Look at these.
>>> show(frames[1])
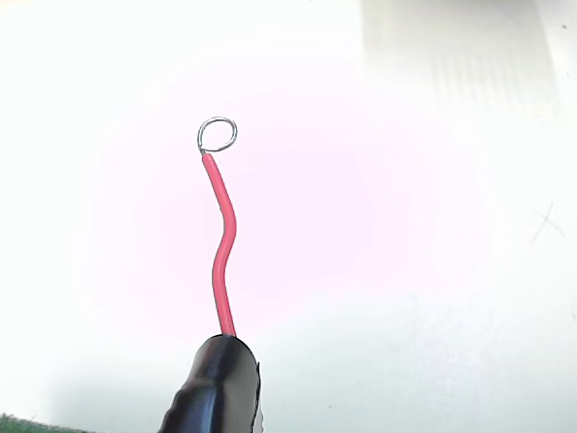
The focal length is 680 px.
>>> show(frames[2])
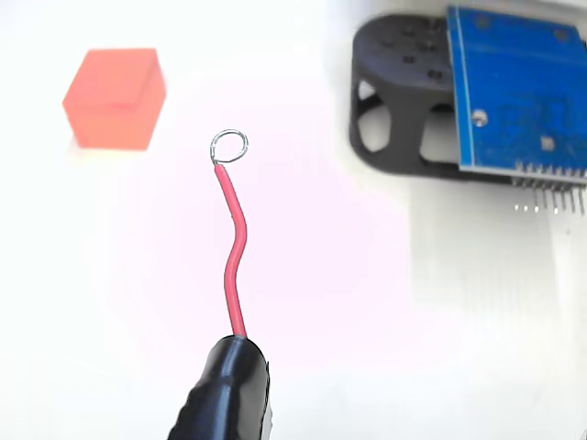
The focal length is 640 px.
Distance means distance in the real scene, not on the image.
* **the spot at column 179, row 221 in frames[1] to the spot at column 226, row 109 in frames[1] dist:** 4.6 cm
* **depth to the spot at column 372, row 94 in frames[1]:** 23.7 cm
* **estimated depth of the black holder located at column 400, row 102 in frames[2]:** 29.6 cm
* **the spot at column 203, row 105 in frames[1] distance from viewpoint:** 24.0 cm
